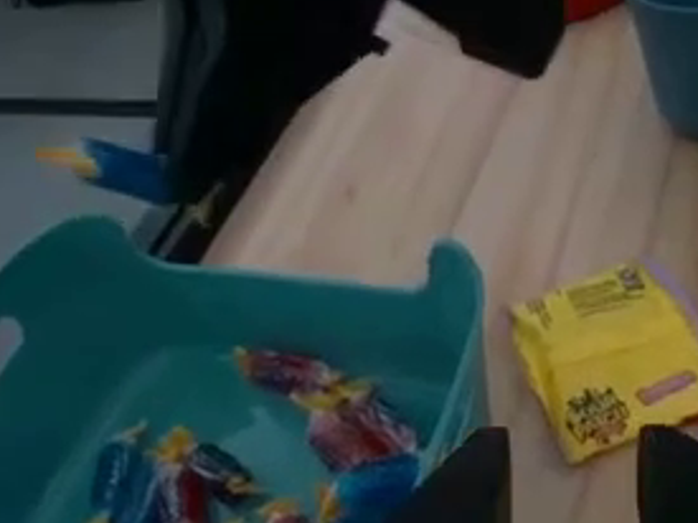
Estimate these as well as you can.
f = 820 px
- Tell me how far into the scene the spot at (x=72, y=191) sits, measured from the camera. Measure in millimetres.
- ~2114 millimetres.
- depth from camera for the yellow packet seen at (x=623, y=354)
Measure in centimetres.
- ~30.5 centimetres.
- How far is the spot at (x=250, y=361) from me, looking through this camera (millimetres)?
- ~364 millimetres.
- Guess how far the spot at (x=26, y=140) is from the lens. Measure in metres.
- ~2.344 metres.
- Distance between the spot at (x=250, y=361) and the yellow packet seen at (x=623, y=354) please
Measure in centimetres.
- ~15.9 centimetres.
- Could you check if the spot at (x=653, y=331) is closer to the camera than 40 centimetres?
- Yes.
